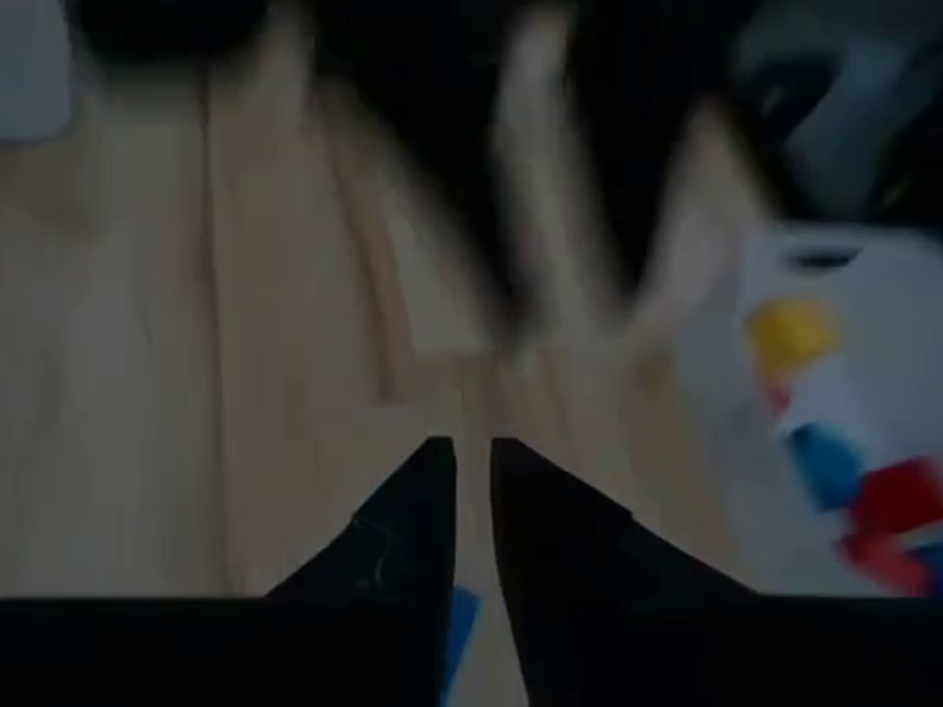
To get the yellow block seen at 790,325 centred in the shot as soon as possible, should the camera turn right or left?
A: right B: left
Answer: A: right
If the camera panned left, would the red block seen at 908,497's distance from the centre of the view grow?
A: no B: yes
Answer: B: yes
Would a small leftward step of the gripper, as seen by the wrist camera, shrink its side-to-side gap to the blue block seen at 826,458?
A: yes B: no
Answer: B: no
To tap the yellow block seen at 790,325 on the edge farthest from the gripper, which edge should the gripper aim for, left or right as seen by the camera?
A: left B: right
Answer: B: right
